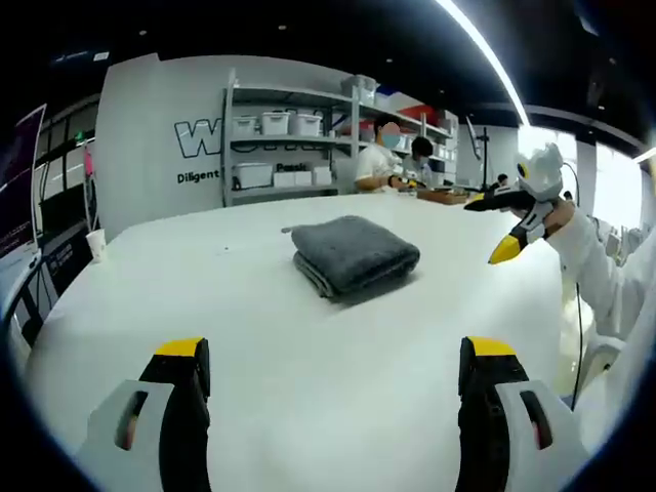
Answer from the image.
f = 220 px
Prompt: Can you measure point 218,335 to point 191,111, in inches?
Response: About 109.4 inches.

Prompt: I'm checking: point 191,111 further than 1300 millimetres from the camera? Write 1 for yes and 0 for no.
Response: 1

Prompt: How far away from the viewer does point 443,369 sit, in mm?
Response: 172 millimetres.

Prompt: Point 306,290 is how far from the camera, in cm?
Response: I'd say 31.9 centimetres.

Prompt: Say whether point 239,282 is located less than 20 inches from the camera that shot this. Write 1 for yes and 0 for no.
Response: 1

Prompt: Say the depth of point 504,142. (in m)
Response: About 4.112 metres.

